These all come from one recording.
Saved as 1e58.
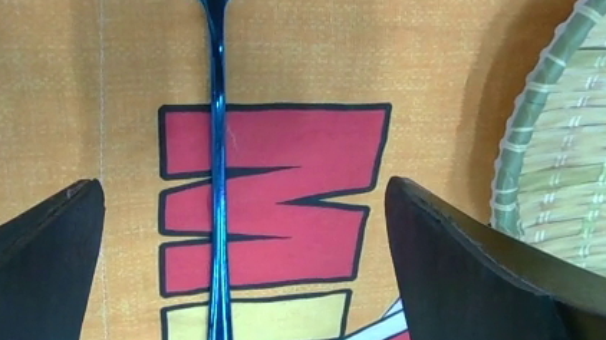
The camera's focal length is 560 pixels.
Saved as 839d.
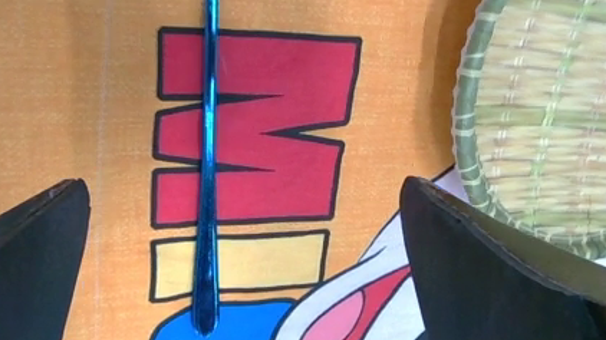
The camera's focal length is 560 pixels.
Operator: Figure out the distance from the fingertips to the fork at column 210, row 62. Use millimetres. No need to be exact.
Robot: 59
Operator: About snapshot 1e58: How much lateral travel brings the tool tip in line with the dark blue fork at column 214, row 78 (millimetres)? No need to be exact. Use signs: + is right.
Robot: -8
